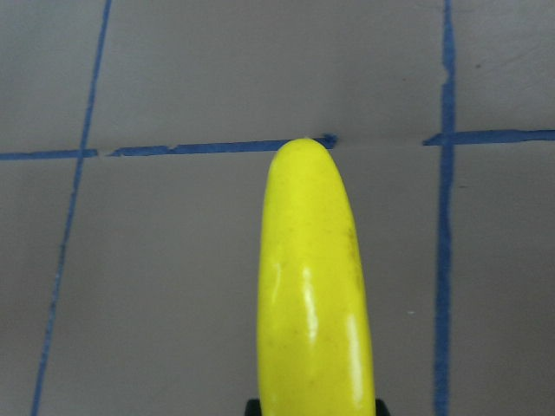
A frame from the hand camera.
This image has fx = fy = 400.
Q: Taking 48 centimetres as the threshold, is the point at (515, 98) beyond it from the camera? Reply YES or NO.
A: NO.
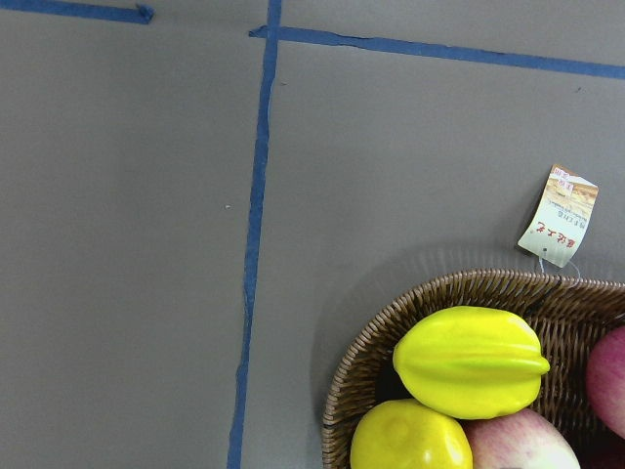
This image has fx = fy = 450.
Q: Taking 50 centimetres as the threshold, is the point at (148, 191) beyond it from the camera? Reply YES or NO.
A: NO.
